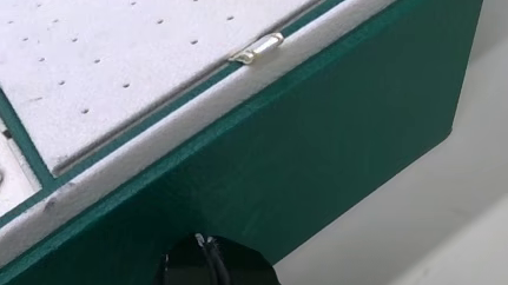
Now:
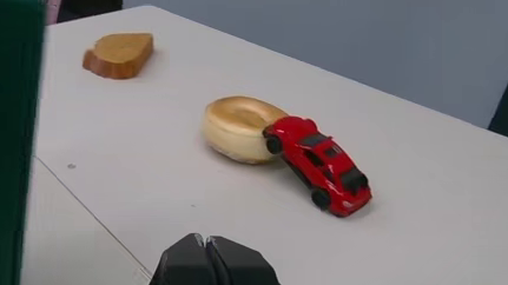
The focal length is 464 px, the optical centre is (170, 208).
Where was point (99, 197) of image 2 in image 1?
out of view
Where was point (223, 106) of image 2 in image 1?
out of view
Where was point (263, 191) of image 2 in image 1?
out of view
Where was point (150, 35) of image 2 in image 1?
out of view
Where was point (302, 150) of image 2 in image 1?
out of view
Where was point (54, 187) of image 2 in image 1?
out of view
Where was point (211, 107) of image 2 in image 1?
out of view
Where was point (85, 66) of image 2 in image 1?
out of view
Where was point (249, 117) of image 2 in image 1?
out of view
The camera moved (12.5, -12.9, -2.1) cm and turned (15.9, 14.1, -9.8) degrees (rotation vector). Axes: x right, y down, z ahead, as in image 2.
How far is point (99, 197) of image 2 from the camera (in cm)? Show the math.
Same point in image 1: out of view, so can't triangulate
Estimated depth ≈ 36.1 cm
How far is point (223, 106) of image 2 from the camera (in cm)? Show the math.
Same point in image 1: out of view, so can't triangulate
Estimated depth ≈ 39.5 cm
